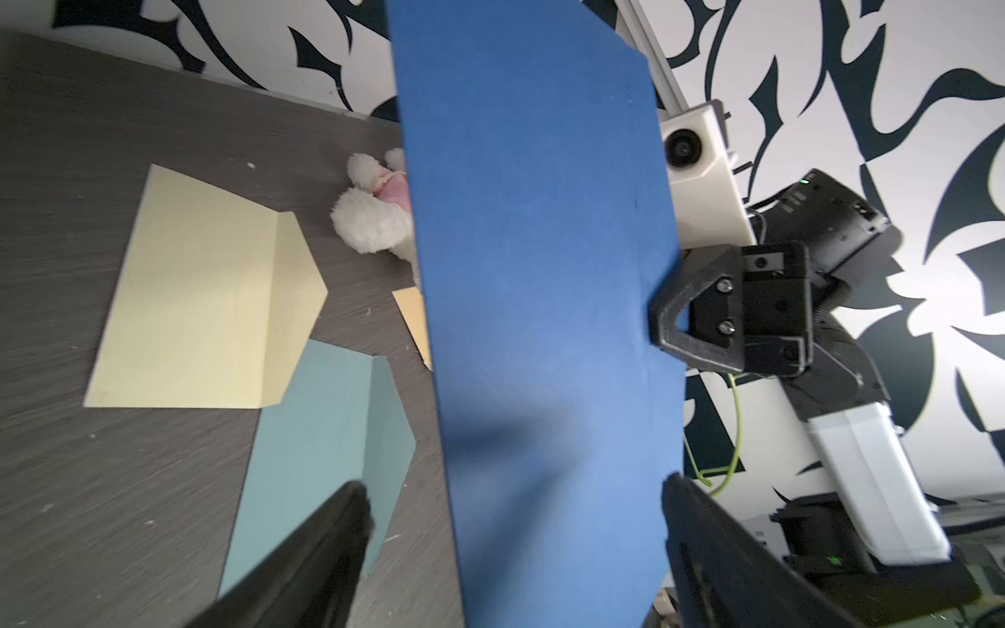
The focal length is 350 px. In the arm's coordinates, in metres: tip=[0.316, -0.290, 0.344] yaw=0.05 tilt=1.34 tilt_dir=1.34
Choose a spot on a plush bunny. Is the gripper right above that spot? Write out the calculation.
Plush bunny: pixel (371, 212)
Where the gripper would land: (511, 500)
Error right in the picture ≈ -0.001 m
Error up in the picture ≈ 0.328 m
Picture right, in the arm's axes = (cos(yaw), sin(yaw)) = (cos(0.05), sin(0.05)) = (0.999, 0.050)
Picture up, in the arm's axes = (-sin(yaw), cos(yaw)) = (-0.050, 0.999)
Move = error right · picture right + error up · picture up = -0.001 · (0.999, 0.050) + 0.328 · (-0.050, 0.999) = (-0.017, 0.328) m
Goal = tip + move = (0.316, -0.290) + (-0.017, 0.328) = (0.299, 0.038) m
Length of the move = √((-0.017)² + 0.328²) = 0.328 m
Lined up (within 0.02 m)? 0.328 ≥ 0.02, so no
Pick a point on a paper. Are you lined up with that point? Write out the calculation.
Paper: pixel (221, 291)
Where the gripper would land: (511, 500)
Error right in the picture ≈ -0.073 m
Error up in the picture ≈ 0.212 m
Picture right, in the arm's axes = (cos(yaw), sin(yaw)) = (cos(0.05), sin(0.05)) = (0.999, 0.050)
Picture up, in the arm's axes = (-sin(yaw), cos(yaw)) = (-0.050, 0.999)
Move = error right · picture right + error up · picture up = -0.073 · (0.999, 0.050) + 0.212 · (-0.050, 0.999) = (-0.084, 0.208) m
Goal = tip + move = (0.316, -0.290) + (-0.084, 0.208) = (0.232, -0.082) m
Length of the move = √((-0.084)² + 0.208²) = 0.224 m
Lined up (within 0.02 m)? 0.224 ≥ 0.02, so no
